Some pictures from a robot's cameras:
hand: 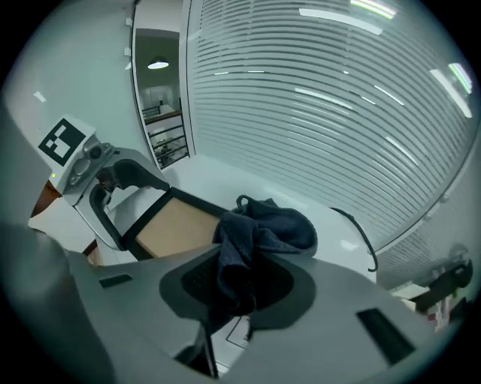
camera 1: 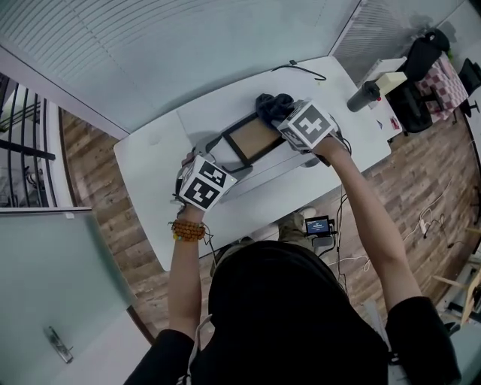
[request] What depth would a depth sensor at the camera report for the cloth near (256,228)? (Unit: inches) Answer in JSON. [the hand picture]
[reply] {"answer_in": 3.9}
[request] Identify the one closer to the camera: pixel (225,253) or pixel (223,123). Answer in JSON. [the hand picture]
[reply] {"answer": "pixel (225,253)"}
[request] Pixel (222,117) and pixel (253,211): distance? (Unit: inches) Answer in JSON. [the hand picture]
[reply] {"answer_in": 15.8}
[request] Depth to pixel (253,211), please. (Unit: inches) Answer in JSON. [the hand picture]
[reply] {"answer_in": 4.5}
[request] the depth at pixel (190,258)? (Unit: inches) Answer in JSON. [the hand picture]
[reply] {"answer_in": 2.8}
